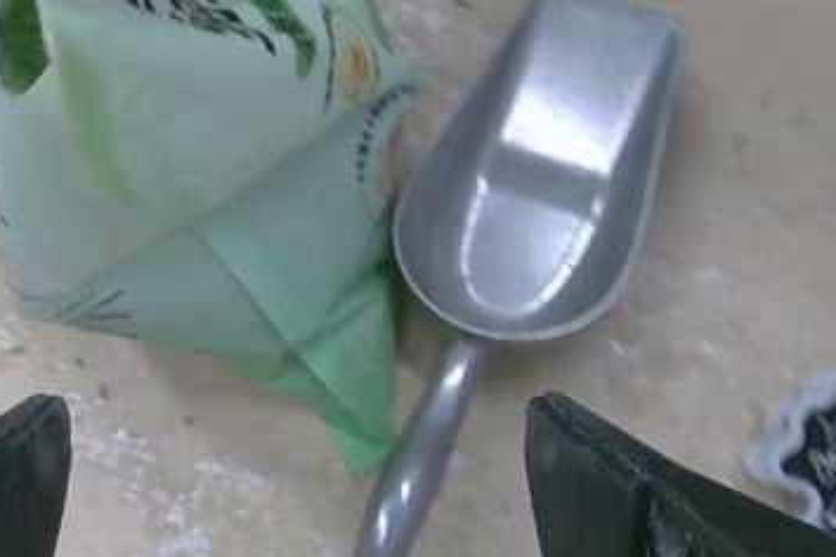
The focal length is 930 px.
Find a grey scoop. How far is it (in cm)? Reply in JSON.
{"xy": [527, 206], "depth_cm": 35.8}
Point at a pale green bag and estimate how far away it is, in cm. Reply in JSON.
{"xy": [175, 135], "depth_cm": 23.0}
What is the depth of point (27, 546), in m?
0.126
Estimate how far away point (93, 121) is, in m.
0.211
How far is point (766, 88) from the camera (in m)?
0.351
